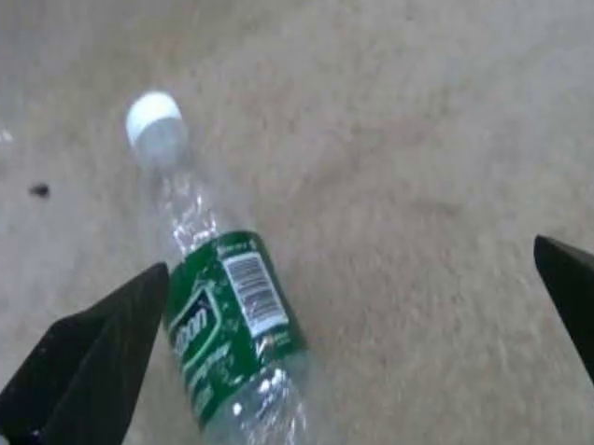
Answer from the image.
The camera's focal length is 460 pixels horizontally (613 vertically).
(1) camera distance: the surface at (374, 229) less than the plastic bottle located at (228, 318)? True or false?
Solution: False
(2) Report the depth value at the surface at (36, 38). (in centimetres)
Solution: 32.1 centimetres
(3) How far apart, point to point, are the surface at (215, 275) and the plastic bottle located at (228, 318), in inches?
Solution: 0.6 inches
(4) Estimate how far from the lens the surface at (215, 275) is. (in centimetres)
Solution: 20.5 centimetres
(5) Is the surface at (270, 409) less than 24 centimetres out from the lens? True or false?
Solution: True
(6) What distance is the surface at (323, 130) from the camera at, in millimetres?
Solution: 299 millimetres
